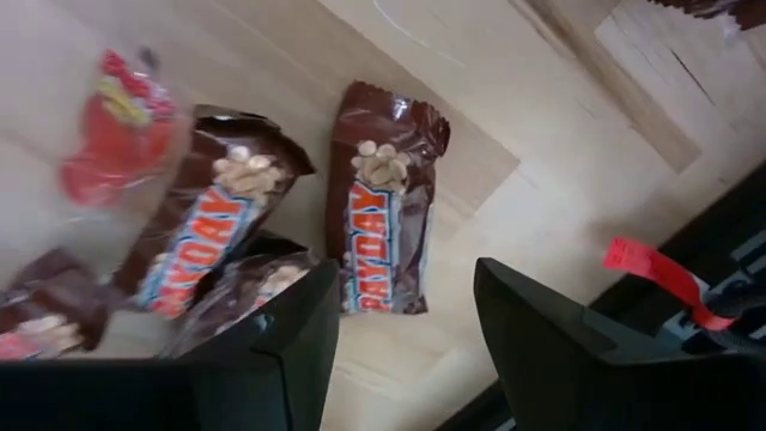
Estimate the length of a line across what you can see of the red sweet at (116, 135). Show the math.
Actual span ≈ 3.0 cm
Edges: (81, 122), (169, 154)
Span in pixels = √((169 − 81)² + (154 − 122)²) = 94 px
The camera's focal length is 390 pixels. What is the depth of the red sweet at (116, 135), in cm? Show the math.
Distance from the camera = focal length × actual span / span in pixels = 390 × 3.0 / 94 = 12.4 cm
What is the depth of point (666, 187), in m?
0.151
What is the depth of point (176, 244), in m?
0.118
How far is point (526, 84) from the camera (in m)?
0.128
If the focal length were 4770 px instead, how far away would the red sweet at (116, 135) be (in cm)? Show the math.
Distance from the camera = focal length × actual span / span in pixels = 4770 × 3.0 / 94 = 152.2 cm
